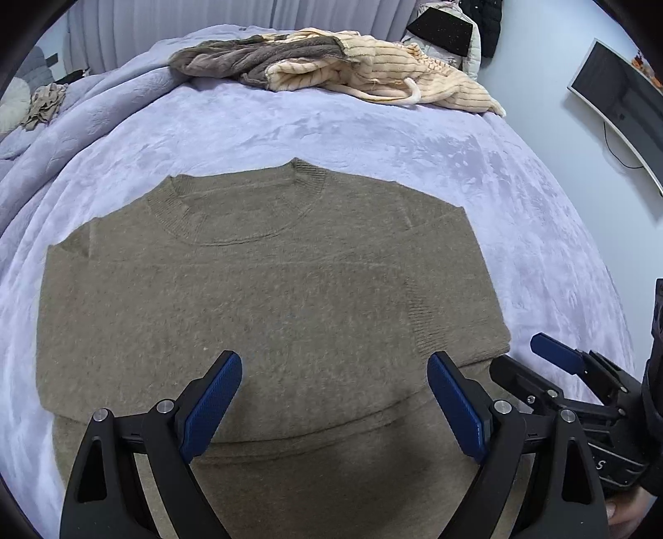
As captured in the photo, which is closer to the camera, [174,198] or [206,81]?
[174,198]

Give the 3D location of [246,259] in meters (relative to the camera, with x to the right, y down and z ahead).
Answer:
(-0.068, -0.018, 0.193)

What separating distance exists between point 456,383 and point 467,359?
0.325ft

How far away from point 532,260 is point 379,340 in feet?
0.842

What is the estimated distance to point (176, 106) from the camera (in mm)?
296

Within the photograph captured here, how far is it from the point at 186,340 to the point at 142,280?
74 millimetres

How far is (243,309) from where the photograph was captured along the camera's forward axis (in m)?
0.167

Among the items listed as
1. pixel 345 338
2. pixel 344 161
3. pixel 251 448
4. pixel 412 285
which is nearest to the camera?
pixel 251 448

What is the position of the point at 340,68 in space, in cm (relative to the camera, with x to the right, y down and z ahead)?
(1.4, -40.0, 35.4)

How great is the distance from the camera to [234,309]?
0.166 m

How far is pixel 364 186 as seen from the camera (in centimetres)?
24.6

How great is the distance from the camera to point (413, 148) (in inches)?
12.02

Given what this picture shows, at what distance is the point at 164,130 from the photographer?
0.254m

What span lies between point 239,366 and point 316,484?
3.74 inches

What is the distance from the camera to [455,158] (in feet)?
1.071

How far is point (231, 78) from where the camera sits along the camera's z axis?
35.7cm

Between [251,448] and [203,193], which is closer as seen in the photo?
[251,448]

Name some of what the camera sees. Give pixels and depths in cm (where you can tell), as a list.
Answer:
- screen (618, 104)
- lavender bedspread (373, 137): 29.3 cm
- olive-brown knit sweater (269, 298): 17.5 cm
